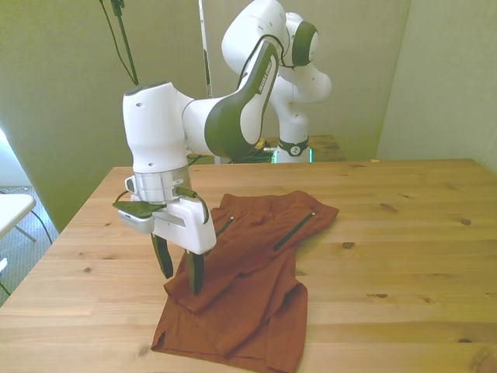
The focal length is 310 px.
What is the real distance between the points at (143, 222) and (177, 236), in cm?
11.4
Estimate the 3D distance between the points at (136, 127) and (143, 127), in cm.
1.1
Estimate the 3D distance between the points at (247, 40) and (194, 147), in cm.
23.0
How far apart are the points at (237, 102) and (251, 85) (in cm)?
5.5
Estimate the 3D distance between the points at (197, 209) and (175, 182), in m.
0.059
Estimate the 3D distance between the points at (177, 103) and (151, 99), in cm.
4.5
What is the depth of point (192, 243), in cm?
46.1
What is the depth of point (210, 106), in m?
0.481
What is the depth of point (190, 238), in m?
0.462
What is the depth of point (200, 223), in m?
0.454
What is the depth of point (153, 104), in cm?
43.6
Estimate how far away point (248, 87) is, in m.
0.498
